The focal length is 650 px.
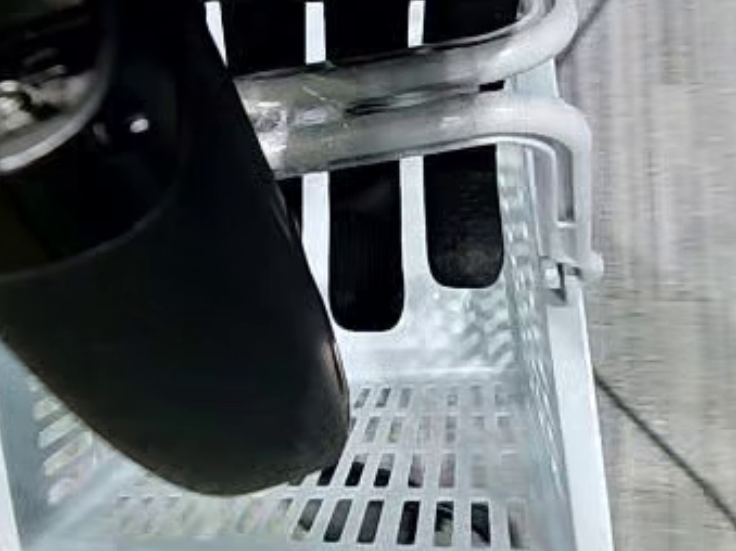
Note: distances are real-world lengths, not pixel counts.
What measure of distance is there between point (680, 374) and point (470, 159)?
54.9 cm

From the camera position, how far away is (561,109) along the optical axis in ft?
0.375

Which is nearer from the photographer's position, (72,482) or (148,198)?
(148,198)

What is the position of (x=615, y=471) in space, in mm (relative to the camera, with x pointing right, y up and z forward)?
(209, -164, 597)

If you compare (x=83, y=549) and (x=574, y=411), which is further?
(x=83, y=549)

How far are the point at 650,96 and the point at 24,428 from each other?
567mm

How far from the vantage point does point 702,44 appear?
1.991 ft

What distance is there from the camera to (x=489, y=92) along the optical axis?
0.104 meters

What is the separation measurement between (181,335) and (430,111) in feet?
0.186

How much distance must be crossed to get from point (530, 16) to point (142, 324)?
0.079 metres

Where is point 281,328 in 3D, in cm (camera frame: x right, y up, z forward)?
(-1.0, -0.6, 7.2)

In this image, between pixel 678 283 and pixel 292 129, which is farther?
pixel 678 283

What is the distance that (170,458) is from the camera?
0.076 meters

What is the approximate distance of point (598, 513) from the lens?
0.267 m

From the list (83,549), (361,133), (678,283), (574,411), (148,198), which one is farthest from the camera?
(678,283)

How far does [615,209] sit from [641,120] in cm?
8.6

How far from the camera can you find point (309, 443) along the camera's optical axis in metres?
0.083

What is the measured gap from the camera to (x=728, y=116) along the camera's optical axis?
0.604 m

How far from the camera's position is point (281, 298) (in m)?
0.070

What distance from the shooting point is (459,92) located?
0.333ft

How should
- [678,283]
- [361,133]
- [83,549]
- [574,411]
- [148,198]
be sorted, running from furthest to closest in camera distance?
[678,283], [83,549], [574,411], [361,133], [148,198]

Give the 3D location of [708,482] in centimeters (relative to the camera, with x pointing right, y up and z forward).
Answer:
(28.4, -17.0, 59.4)

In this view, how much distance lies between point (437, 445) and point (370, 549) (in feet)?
0.270
